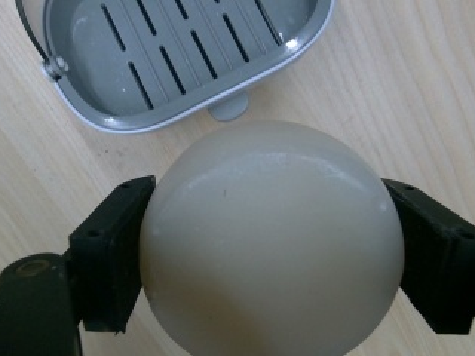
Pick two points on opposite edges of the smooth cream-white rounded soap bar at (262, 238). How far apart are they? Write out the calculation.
True size ~ 6.1 cm
Edge pixels: (141, 238), (401, 238)
Size in the image = 401 - 141 = 260 px
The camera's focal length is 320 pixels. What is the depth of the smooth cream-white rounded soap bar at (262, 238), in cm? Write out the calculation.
Depth = focal length * true size / size in the image = 320 * 6.1 / 260 = 7.5 cm
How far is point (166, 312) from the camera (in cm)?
7.8
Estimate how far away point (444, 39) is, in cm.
19.4
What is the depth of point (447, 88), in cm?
20.1
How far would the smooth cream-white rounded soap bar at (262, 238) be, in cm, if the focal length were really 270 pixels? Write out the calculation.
Depth = focal length * true size / size in the image = 270 * 6.1 / 260 = 6.3 cm
